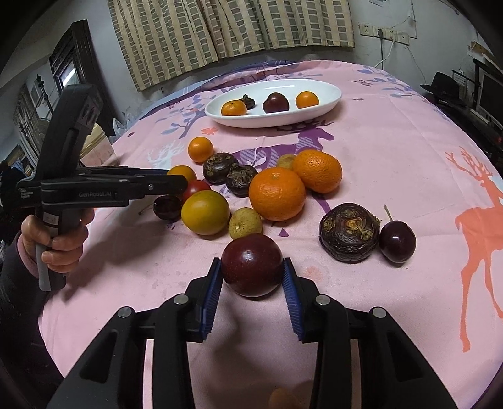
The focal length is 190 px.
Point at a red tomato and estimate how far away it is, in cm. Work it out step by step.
Position in the image: (196, 185)
Edge pixels: (183, 193), (206, 182)
Apparent size = √((206 − 183)² + (193 − 182)²) = 25 px
Real size ≈ 2.5 cm
Distance = focal length × real size ÷ apparent size = 190 × 2.5 ÷ 25 = 19.0 cm
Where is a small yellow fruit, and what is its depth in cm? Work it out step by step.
Position in the image: (245, 222)
Edge pixels: (228, 226), (260, 218)
Apparent size = √((260 − 228)² + (226 − 218)²) = 33 px
Real size ≈ 2.5 cm
Distance = focal length × real size ÷ apparent size = 190 × 2.5 ÷ 33 = 14.4 cm
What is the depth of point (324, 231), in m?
0.124
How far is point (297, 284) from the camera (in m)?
0.089
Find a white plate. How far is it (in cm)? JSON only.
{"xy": [329, 94], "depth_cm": 29.8}
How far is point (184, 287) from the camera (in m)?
0.137
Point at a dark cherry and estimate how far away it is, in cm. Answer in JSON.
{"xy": [397, 238], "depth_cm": 9.8}
